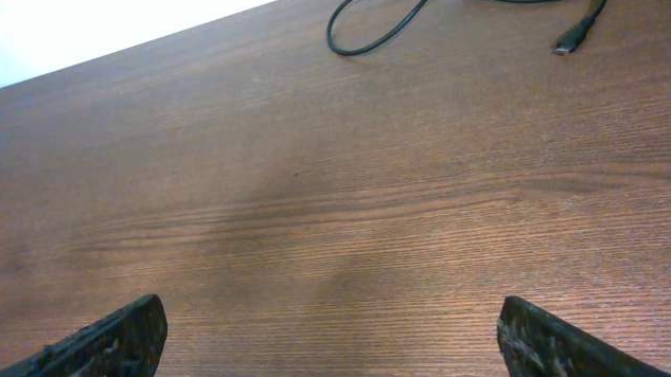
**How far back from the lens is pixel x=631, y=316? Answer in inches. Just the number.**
7.2

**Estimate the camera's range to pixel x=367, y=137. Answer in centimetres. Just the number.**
31.2

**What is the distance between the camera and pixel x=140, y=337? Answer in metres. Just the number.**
0.083

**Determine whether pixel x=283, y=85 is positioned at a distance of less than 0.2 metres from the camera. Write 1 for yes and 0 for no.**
0

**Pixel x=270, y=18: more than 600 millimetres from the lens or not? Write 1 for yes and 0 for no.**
0

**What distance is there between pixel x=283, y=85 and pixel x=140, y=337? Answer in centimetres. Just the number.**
35.2

